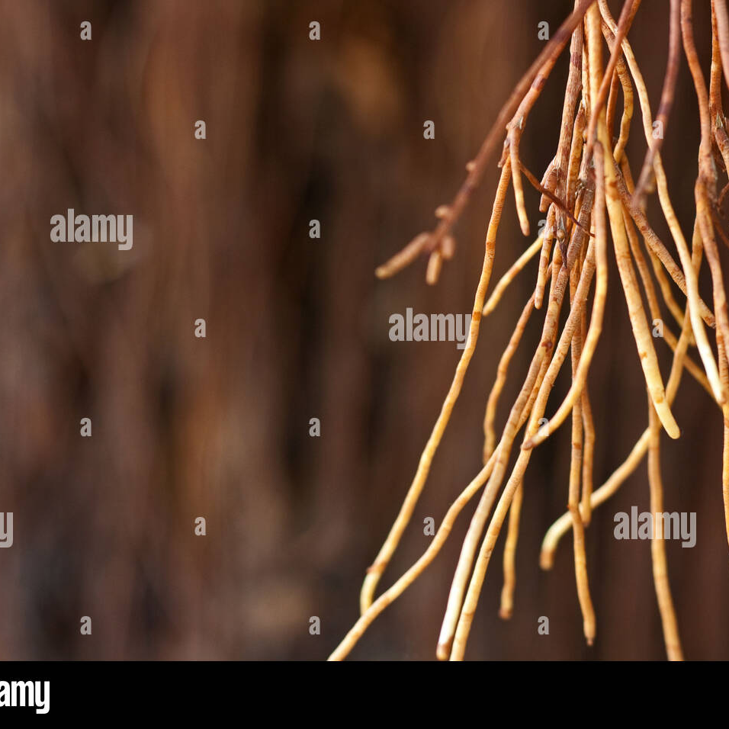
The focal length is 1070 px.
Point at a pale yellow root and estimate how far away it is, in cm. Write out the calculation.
Location: (447, 406)
Opposite edges: (367, 608), (506, 164)
Size in the image = sqrt((506 - 367)^2 + (608 - 164)^2) = 465 px
Real size: about 14.0 cm
Distance from the camera = focal length * real size / size in the image = 1070 * 14.0 / 465 = 32.2 cm
